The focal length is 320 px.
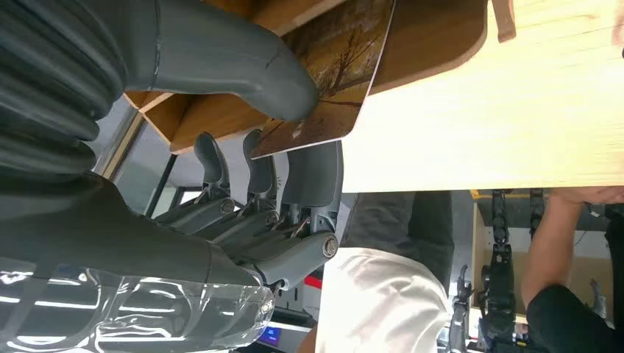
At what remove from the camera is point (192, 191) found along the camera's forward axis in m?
1.623
